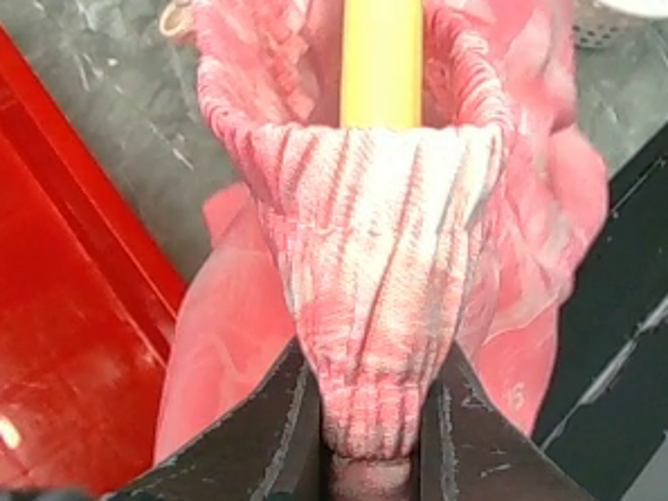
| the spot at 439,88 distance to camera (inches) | 5.5 |
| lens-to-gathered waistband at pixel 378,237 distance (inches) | 4.0 |
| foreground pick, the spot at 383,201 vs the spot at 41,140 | spot at 383,201 |
